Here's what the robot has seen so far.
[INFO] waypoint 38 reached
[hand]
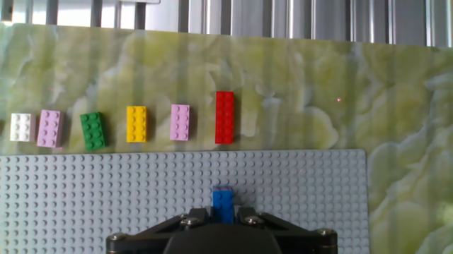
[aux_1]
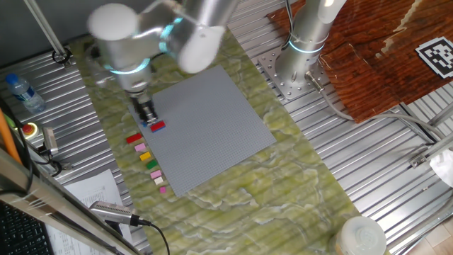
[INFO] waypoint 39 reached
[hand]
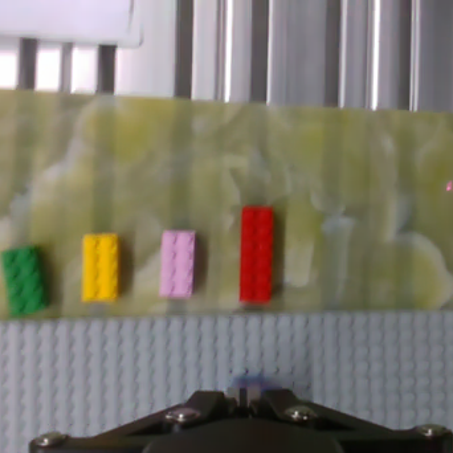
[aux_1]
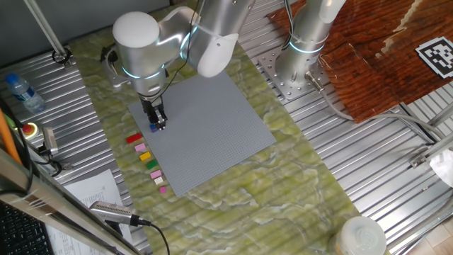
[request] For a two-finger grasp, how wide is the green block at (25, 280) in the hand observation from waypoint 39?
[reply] 1.8cm
